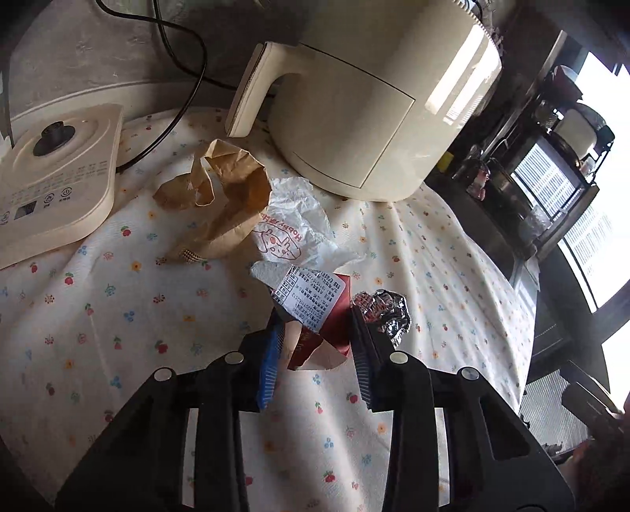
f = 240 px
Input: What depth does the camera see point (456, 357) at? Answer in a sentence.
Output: The picture puts point (456, 357) at a depth of 18.7 centimetres.
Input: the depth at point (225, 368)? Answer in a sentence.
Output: In this image, the depth of point (225, 368) is roughly 7.1 centimetres.
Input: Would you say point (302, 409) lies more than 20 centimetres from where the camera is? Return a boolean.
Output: false
